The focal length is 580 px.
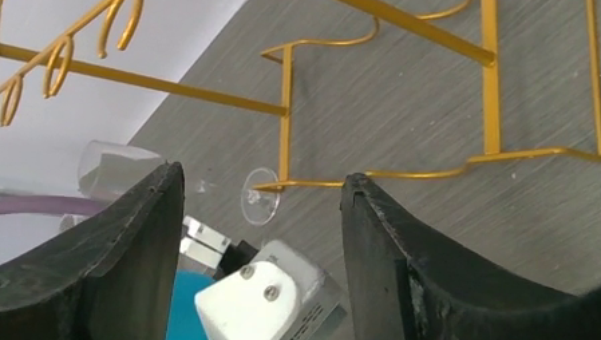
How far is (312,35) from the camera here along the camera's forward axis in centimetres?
65.4

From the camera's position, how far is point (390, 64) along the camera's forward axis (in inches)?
22.14

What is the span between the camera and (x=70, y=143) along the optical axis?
3.174 feet

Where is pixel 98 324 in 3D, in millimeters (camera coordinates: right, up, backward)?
(-28, -21, -79)

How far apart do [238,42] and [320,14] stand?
0.524 feet

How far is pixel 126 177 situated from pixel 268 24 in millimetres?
289

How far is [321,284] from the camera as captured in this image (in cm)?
23.3

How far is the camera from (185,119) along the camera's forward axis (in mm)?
841

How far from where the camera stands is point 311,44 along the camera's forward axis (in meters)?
0.65

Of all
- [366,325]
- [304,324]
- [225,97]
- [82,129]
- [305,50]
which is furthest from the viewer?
[82,129]

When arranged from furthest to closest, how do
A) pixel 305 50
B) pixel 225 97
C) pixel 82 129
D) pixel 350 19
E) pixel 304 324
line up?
pixel 82 129 → pixel 305 50 → pixel 350 19 → pixel 225 97 → pixel 304 324

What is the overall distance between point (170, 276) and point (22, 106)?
0.83 meters

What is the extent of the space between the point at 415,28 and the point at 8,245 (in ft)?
2.93

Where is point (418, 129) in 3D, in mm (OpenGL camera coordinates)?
(105, 38, -525)

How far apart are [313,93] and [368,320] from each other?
21.25 inches

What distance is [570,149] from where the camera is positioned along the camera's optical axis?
42.2 cm

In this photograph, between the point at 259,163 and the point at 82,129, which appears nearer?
the point at 259,163

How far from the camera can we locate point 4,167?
973 mm

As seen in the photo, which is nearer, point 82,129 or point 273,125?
point 273,125

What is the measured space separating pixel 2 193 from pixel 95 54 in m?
0.37

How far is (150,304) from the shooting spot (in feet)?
0.37

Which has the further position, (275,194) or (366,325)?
(275,194)

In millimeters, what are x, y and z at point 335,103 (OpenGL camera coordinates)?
(36, 71, -610)
